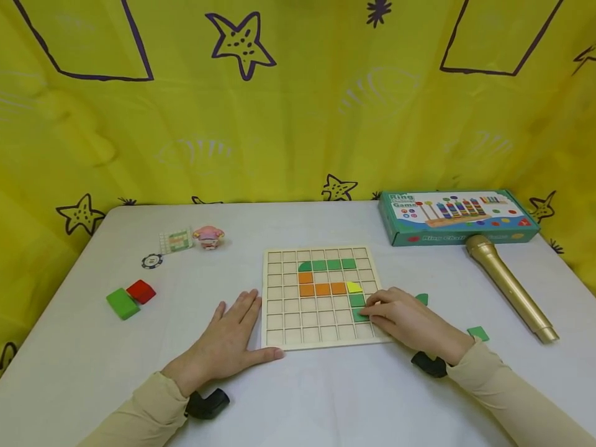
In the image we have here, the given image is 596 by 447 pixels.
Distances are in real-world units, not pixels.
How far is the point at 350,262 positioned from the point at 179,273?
13.17 inches

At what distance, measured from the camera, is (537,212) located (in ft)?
2.168

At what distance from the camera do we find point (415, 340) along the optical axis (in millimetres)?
404

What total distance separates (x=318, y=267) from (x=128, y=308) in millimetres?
344

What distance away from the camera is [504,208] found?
630 millimetres

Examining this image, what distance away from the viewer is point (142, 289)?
1.742 feet

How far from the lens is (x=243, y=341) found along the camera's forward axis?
45.0 centimetres

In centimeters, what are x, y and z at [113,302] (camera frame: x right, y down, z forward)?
(-31.8, 15.1, 52.5)

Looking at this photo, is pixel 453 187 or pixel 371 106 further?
pixel 453 187

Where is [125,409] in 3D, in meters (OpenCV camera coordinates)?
(-0.202, 0.242, 0.355)

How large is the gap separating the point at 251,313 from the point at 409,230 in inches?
13.86

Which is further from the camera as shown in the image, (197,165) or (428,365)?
(197,165)

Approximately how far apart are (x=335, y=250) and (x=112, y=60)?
0.514 metres

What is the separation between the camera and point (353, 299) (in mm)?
527

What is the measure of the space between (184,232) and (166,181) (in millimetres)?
137

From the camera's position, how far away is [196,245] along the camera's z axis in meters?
0.634

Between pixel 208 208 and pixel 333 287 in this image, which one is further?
pixel 208 208

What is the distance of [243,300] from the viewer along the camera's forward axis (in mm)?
528

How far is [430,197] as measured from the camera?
65.7cm

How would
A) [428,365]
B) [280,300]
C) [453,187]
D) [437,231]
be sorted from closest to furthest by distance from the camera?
[428,365], [280,300], [437,231], [453,187]

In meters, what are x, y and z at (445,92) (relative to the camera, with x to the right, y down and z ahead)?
(0.264, -0.261, 0.513)

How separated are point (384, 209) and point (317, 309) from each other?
303 millimetres

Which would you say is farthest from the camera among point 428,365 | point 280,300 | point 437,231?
point 437,231
